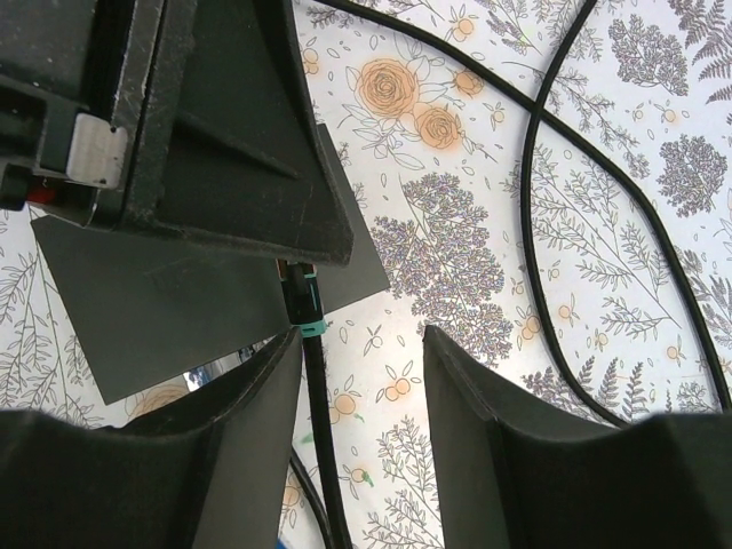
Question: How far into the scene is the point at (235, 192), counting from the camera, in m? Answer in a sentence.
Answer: From the lens, the point at (235, 192) is about 0.108 meters away.

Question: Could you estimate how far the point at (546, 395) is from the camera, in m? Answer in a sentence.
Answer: The range from the camera to the point at (546, 395) is 0.292 meters.

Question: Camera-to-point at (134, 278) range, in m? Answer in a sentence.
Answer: Seen from the camera, the point at (134, 278) lies at a depth of 0.227 meters.

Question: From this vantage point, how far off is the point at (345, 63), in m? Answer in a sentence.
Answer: In camera coordinates, the point at (345, 63) has a depth of 0.281 meters.

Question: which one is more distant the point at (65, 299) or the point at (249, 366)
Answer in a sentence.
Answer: Of the point at (65, 299) and the point at (249, 366), the one with the larger depth is the point at (65, 299).

